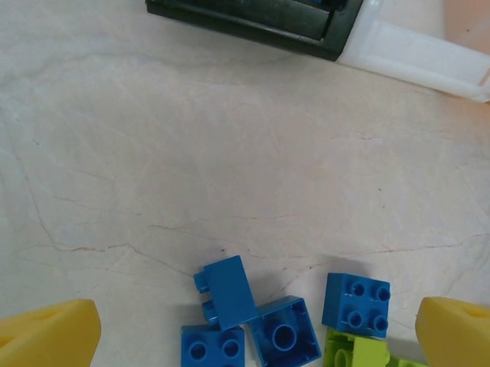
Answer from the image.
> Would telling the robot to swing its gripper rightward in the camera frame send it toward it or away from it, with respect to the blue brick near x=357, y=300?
toward it
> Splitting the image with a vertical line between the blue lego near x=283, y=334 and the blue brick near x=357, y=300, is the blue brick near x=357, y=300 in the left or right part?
right
